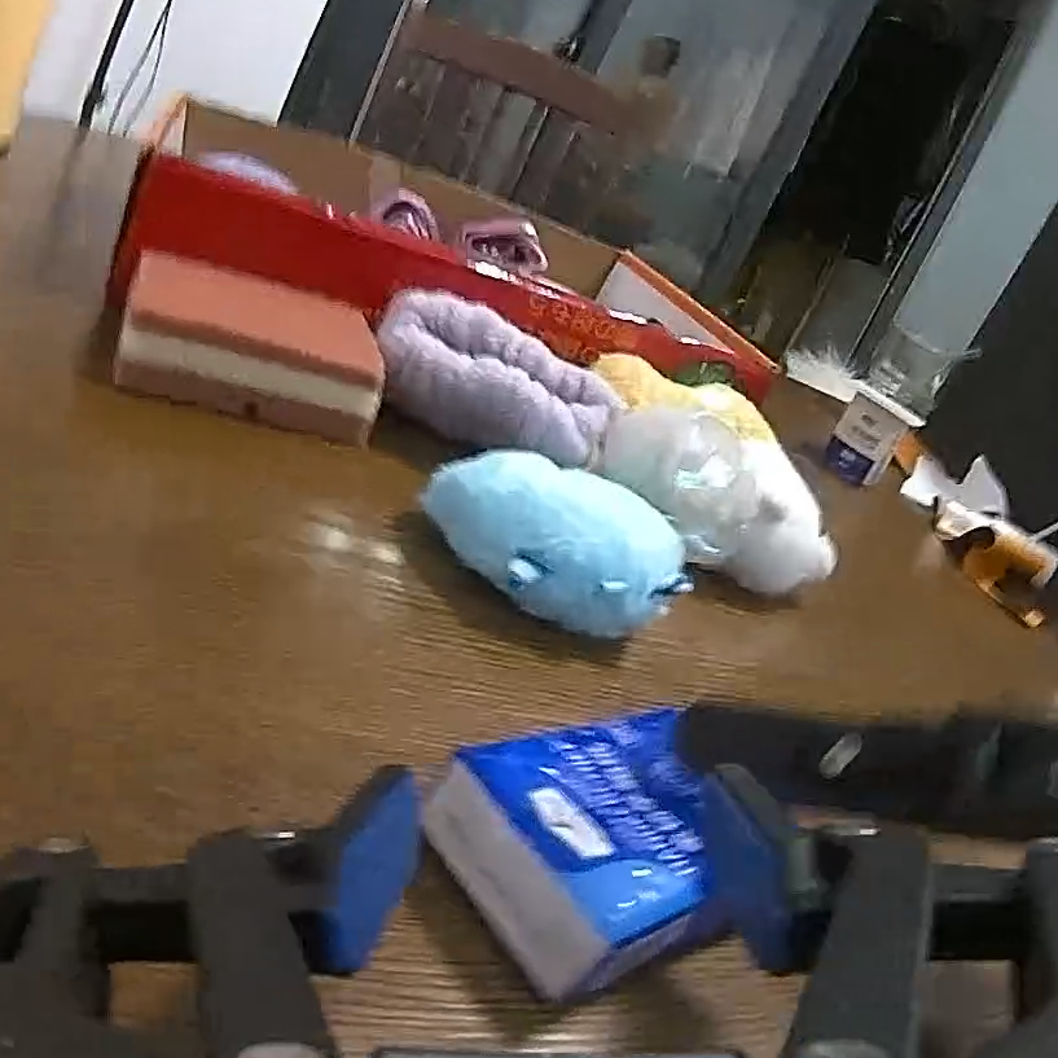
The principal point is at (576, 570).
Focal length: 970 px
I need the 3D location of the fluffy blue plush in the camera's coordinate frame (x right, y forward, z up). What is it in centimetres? [0.0, 29.5, 0.3]
